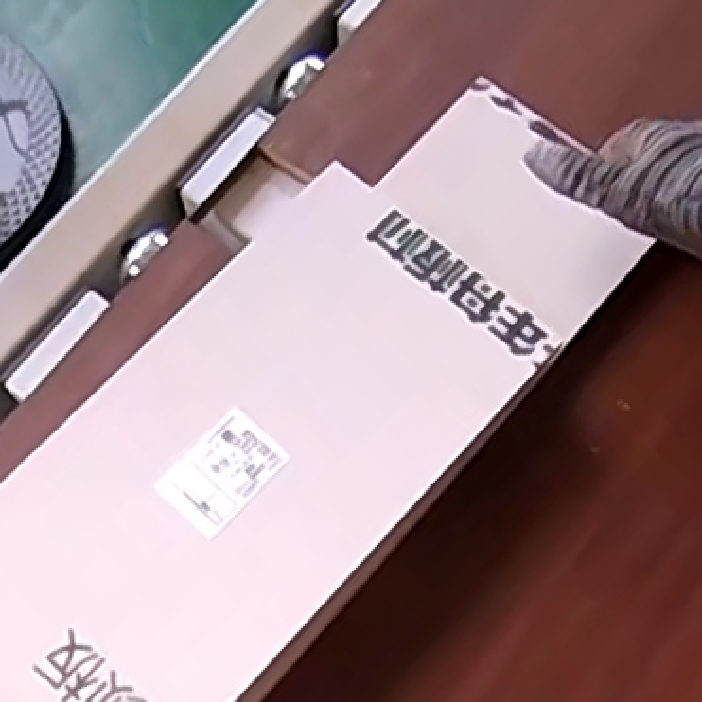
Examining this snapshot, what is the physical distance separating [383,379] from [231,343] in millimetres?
83

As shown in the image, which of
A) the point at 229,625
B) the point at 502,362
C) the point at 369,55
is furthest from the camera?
the point at 369,55

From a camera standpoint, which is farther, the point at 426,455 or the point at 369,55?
the point at 369,55

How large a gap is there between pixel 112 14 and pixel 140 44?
7.1 centimetres

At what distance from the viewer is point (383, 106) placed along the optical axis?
0.688 m

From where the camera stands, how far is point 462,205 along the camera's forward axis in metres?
0.629

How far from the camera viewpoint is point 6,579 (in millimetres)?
534

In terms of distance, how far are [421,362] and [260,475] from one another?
0.104m

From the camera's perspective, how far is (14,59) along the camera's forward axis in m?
1.513

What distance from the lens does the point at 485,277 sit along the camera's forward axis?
596 millimetres

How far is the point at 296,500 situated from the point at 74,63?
1.157 meters

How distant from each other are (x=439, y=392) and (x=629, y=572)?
14.0cm

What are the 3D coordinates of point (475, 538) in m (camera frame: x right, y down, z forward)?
(0.068, 0.102, 0.596)

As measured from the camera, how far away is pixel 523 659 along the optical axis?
59.1 centimetres

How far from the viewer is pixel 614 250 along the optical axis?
0.592m

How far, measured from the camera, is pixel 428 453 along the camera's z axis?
1.848 ft

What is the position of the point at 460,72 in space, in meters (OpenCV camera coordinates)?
(0.069, -0.177, 0.712)

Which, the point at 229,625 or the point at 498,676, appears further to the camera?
the point at 498,676

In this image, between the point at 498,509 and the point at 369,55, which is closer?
the point at 498,509

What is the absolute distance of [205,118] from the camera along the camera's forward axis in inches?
28.23

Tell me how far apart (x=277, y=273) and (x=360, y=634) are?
20.1 cm

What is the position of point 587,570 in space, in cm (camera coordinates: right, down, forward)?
(12.6, 11.7, 59.0)

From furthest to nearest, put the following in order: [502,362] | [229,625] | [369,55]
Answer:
1. [369,55]
2. [502,362]
3. [229,625]
